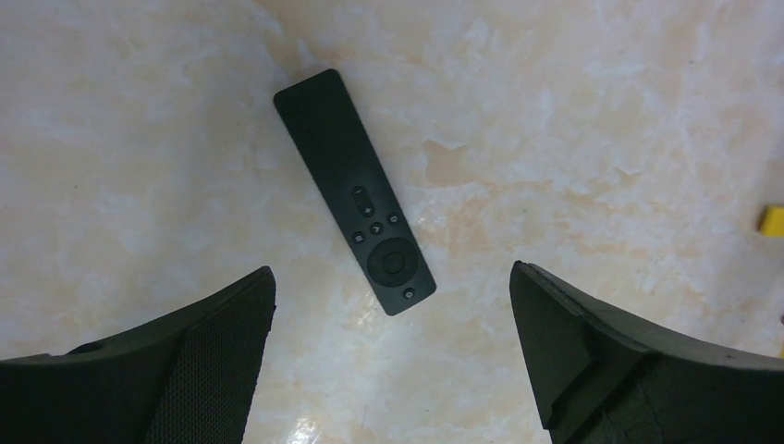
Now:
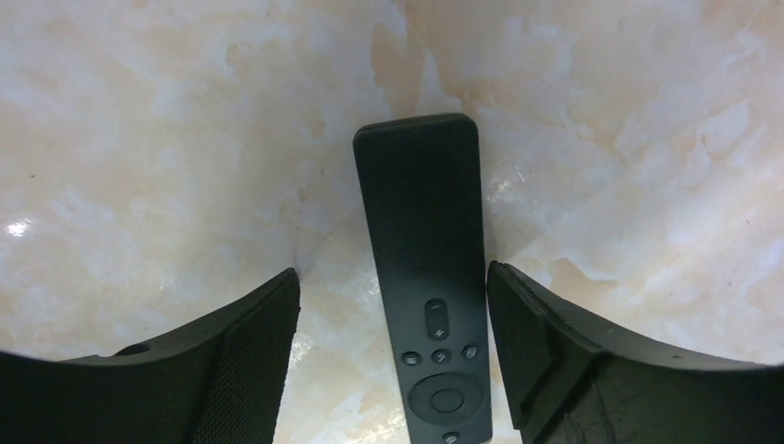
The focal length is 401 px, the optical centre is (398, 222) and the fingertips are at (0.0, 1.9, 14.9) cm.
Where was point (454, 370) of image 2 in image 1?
[389, 237]
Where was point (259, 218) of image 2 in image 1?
[231, 171]
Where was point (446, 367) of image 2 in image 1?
[383, 236]
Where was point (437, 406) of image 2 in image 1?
[389, 269]
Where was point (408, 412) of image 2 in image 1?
[374, 286]
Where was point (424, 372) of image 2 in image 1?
[370, 245]
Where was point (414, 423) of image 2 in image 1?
[381, 292]
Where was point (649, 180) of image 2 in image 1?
[453, 75]
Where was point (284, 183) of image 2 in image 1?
[240, 143]
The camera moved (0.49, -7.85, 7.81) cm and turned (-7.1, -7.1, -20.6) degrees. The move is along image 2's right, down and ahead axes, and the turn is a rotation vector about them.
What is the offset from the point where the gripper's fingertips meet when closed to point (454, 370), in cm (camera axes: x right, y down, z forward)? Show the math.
Match in image 1: (389, 237)
Lens distortion: small
Corrected for the turn = (389, 237) rotated by (7.1, 7.1, 20.6) degrees = (442, 193)
Parallax in y = 193 - 370 = -177 px
Pixels from centre = 193 - 222 = -29 px
Depth = (focal length · move down - pixels from centre · move ahead) / parallax = (401 · (-7.85) - (-29) · 7.81) / (-177) = (-3147.85 - (-226.49)) / (-177) = -2921.36 / (-177) = 16.5 cm
Right of the camera = (x - centre x) · depth / focal length = (454 - 398) · 16.5 / 401 = 2.3 cm
Down from the camera = (y - centre y) · depth / focal length = (370 - 222) · 16.5 / 401 = 6.1 cm
From the fingertips = (right, down, depth) - fingertips = (2.3, 6.1, 16.5) - (0.0, 1.9, 14.9) = (2.3, 4.2, 1.6) cm
Would the fingertips close on that exact spot? no
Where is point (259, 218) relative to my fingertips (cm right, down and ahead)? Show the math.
Match in image 1: (231, 171)
Lens distortion: small
Corrected for the turn = (231, 171) rotated by (7.1, 7.1, 20.6) degrees = (318, 76)
Parallax in y = 76 - 218 = -142 px
Pixels from centre = 76 - 222 = -146 px
Depth = (focal length · move down - pixels from centre · move ahead) / parallax = (401 · (-7.85) - (-146) · 7.81) / (-142) = (-3147.85 - (-1140.26)) / (-142) = -2007.59 / (-142) = 14.1 cm
Right of the camera = (x - centre x) · depth / focal length = (259 - 398) · 14.1 / 401 = -4.9 cm
Down from the camera = (y - centre y) · depth / focal length = (218 - 222) · 14.1 / 401 = -0.1 cm
From the fingertips = (right, down, depth) - fingertips = (-4.9, -0.1, 14.1) - (0.0, 1.9, 14.9) = (-4.9, -2.0, -0.8) cm
Would the fingertips close on that exact spot? no
